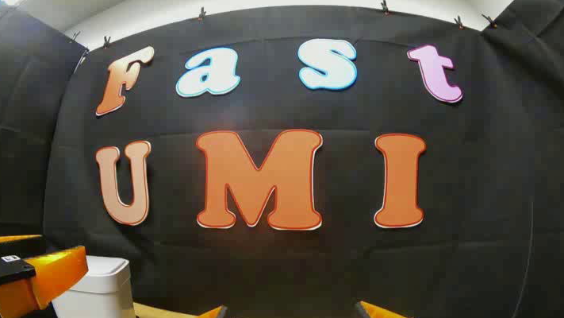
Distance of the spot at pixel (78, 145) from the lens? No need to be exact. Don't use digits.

seventy-eight centimetres

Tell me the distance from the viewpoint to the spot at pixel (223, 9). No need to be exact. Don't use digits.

ninety-three centimetres

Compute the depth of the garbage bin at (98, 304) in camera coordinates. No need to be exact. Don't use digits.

thirty-seven centimetres

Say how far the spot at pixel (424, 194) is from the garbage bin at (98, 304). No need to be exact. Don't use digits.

ninety-two centimetres

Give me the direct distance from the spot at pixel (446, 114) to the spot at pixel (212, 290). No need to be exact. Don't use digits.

ninety-nine centimetres

